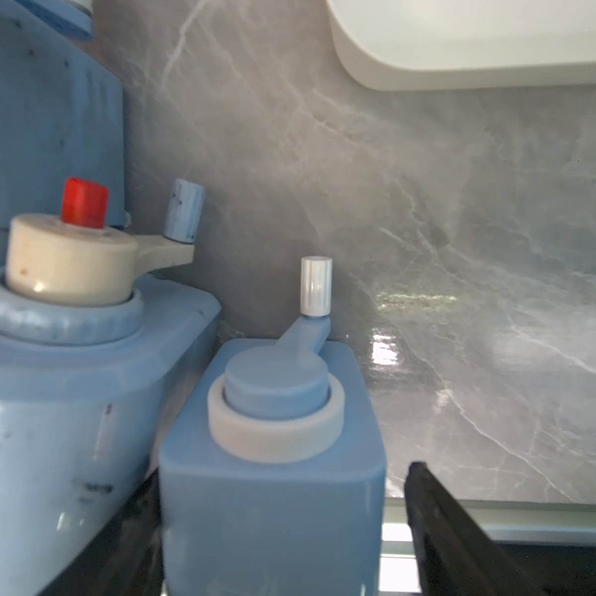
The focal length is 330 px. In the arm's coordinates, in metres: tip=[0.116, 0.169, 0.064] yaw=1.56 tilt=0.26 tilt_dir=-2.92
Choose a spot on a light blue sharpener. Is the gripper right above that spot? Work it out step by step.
Light blue sharpener: at (268, 412)
Spot straight below the gripper: (294, 482)
Error right in the picture ≈ -0.005 m
Error up in the picture ≈ 0.028 m
Picture right, in the arm's axes = (cos(yaw), sin(yaw)) = (cos(1.56), sin(1.56)) = (0.011, 1.000)
Picture up, in the arm's axes = (-sin(yaw), cos(yaw)) = (-1.000, 0.011)
Move = error right × picture right + error up × picture up = -0.005 × (0.011, 1.000) + 0.028 × (-1.000, 0.011) = (-0.028, -0.005) m
Goal = tip + move = (0.116, 0.169) + (-0.028, -0.005) = (0.088, 0.164) m
Distance to move = √((-0.028)² + (-0.005)²) = 0.028 m
Lined up (within 0.02 m)? 0.028 ≥ 0.02, so no
